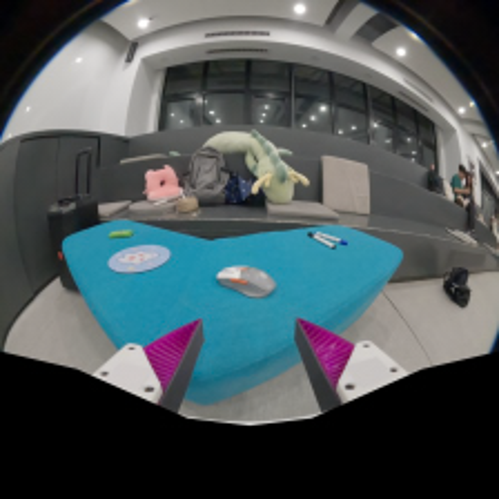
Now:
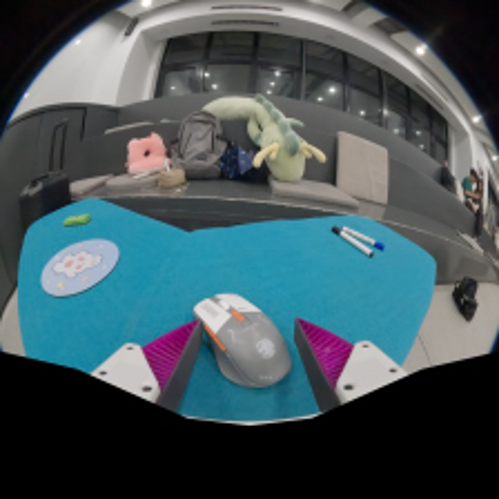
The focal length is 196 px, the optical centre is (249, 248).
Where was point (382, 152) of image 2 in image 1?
[362, 169]
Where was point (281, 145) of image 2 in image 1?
[273, 175]
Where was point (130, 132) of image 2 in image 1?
[144, 163]
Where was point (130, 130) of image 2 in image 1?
[144, 161]
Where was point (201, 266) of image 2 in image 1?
[224, 255]
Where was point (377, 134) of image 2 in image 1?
[361, 151]
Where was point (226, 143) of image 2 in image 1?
[228, 174]
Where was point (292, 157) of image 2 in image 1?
[282, 183]
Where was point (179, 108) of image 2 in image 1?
[184, 140]
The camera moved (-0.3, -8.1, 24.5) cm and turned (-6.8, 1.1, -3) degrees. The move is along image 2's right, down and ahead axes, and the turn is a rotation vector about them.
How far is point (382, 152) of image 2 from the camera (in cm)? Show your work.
In image 1: (362, 169)
Lens distortion: too large to triangulate
Depth by eye ~ 107.7 cm
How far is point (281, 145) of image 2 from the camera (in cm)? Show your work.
In image 1: (273, 175)
Lens distortion: too large to triangulate
Depth by eye ~ 87.1 cm
